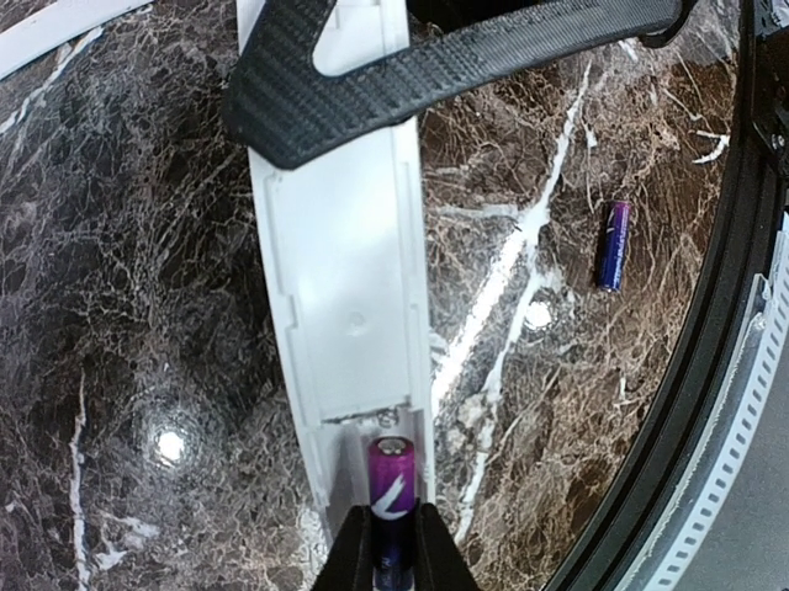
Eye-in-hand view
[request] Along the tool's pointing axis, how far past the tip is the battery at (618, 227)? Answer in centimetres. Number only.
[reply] 10.8
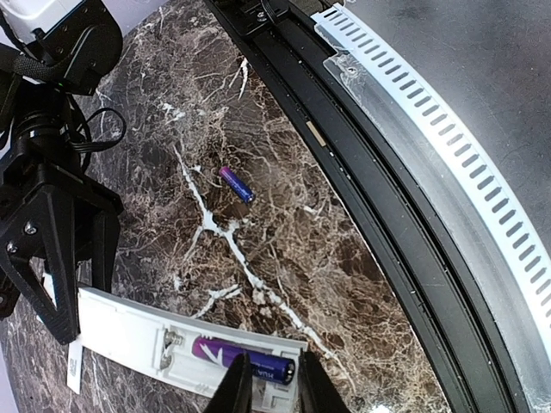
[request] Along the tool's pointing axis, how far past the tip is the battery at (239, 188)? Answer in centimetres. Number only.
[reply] 17.7
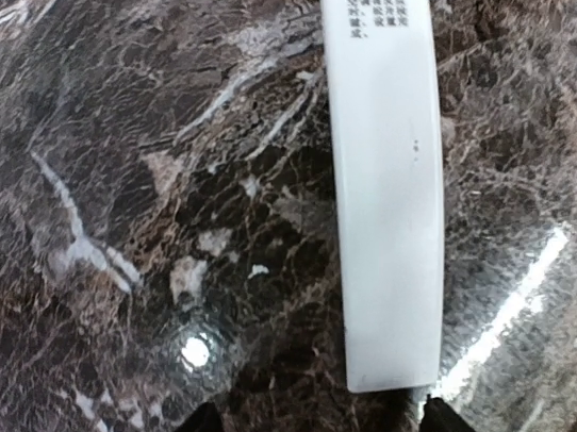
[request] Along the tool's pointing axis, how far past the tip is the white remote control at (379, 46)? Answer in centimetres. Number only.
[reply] 3.2
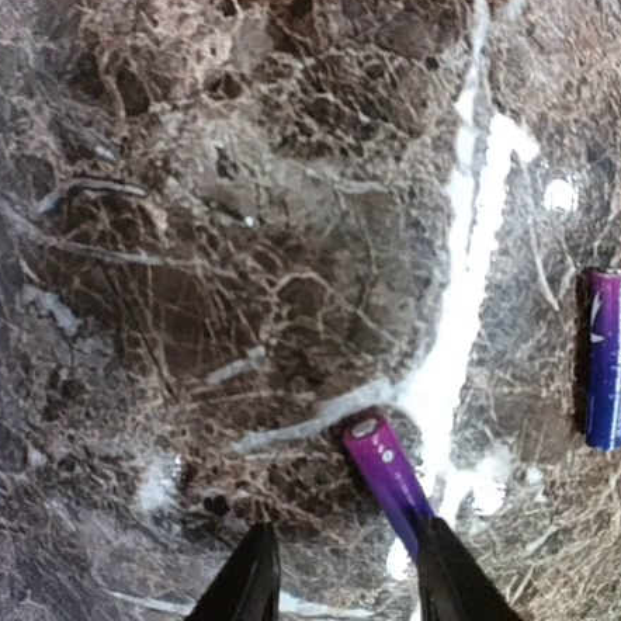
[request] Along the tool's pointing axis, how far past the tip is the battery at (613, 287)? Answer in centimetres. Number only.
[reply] 2.3
